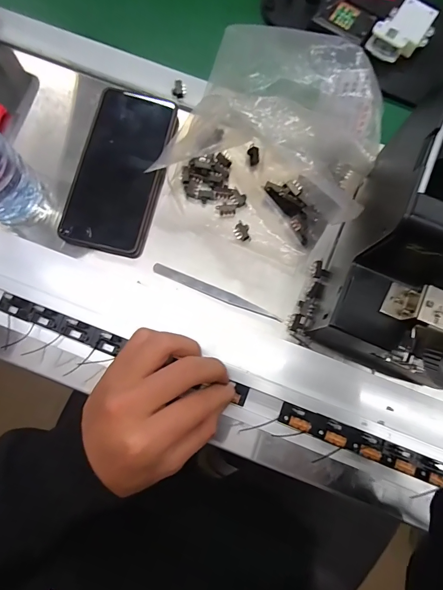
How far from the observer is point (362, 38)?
1.206 feet

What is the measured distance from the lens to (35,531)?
9.88 inches

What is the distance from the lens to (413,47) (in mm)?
362

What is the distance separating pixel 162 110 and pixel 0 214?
187 millimetres

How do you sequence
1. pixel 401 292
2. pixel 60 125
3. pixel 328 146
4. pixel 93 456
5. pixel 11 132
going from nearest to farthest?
pixel 93 456 → pixel 401 292 → pixel 328 146 → pixel 11 132 → pixel 60 125

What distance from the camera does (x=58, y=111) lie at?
0.516 meters

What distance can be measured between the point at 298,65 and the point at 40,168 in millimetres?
417

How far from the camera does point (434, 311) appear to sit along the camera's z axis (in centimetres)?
23.3

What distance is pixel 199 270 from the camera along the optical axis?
1.125ft

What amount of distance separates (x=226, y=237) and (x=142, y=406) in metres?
0.186

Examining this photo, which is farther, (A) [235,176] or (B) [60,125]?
(B) [60,125]

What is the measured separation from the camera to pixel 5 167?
30.3cm

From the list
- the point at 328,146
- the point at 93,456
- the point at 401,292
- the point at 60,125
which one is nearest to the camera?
the point at 93,456

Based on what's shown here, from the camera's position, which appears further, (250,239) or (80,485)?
(250,239)

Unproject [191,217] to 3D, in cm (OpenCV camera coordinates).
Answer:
(-3.0, -7.7, 34.9)

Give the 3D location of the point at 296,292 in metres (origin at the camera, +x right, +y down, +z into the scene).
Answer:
(0.072, -0.002, 0.335)

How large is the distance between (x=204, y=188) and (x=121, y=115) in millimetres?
112

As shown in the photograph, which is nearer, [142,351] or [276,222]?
[142,351]

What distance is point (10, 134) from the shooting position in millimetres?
458

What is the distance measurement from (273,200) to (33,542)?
0.341 metres

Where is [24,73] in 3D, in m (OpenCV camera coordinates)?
(-0.251, -0.282, 0.446)

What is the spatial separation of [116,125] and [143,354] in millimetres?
241

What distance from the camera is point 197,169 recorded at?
345 mm
